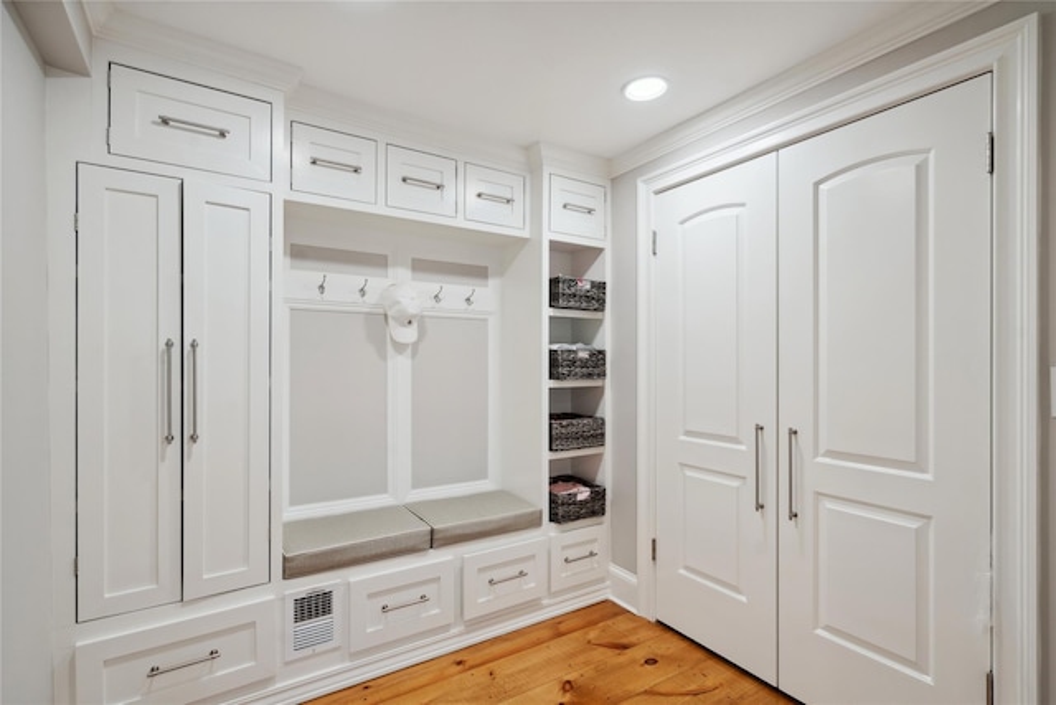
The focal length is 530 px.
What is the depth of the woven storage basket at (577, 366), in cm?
279.1
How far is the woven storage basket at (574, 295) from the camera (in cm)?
280.1
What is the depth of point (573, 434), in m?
2.81
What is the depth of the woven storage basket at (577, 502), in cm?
277.1
